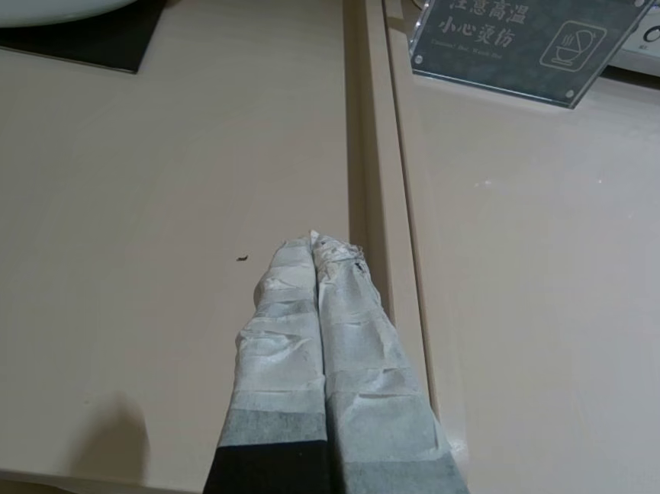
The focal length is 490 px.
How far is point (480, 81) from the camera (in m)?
0.396
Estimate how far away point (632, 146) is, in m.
0.387
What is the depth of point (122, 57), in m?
0.358
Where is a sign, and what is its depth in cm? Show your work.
Location: (531, 48)
Opposite edges: (410, 54), (614, 54)
Size in pixels = 614 - 410 = 204 px
Physical size: about 15.2 cm
Depth = focal length * physical size / size in pixels = 490 * 15.2 / 204 = 36.5 cm
